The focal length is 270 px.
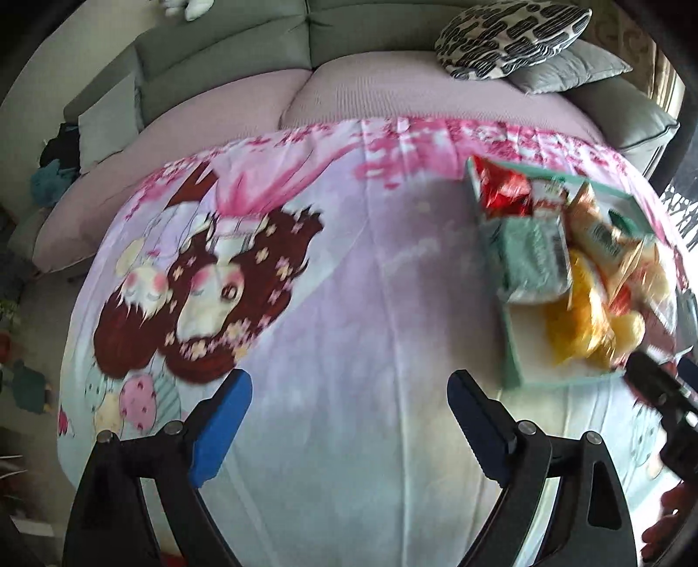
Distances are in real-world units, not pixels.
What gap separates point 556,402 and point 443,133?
13.88 inches

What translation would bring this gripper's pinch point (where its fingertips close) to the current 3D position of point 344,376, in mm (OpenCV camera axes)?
(-2, 21, 60)

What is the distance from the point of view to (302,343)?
207 millimetres

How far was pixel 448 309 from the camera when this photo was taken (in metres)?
0.200

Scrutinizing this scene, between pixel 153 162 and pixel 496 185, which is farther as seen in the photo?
pixel 153 162

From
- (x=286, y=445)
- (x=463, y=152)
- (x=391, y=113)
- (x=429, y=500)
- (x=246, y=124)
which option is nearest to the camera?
(x=429, y=500)

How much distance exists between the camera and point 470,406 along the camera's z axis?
87 millimetres

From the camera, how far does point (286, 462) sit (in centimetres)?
16.6

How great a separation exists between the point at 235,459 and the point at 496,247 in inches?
10.21

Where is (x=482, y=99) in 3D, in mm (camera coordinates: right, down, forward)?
(254, -378, 350)

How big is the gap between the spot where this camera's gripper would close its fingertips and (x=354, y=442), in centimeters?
7.4

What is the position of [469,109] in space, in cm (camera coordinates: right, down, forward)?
(21.3, -33.4, 34.6)

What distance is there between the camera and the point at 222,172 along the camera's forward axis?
32.5 cm

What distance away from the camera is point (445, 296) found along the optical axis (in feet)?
0.674

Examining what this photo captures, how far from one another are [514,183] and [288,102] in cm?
58.6

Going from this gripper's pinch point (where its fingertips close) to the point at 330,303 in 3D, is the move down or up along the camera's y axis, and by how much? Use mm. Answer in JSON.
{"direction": "up", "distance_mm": 32}

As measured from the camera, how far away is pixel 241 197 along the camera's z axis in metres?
0.293

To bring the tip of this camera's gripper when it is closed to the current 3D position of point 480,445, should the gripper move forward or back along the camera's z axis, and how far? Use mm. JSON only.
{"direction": "back", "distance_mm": 56}

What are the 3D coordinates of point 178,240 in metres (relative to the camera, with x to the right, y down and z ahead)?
(-0.208, -0.073, 0.275)

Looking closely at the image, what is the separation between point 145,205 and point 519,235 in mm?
504

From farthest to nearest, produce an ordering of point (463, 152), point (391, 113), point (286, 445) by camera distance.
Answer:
point (391, 113) > point (463, 152) > point (286, 445)

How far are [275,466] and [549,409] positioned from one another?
21.1cm

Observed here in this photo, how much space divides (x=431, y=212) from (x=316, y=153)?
17.8 cm

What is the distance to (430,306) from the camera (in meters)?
0.204

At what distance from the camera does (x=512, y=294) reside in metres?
0.152

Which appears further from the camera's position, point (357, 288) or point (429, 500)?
point (357, 288)

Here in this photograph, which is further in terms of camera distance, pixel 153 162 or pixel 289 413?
pixel 153 162
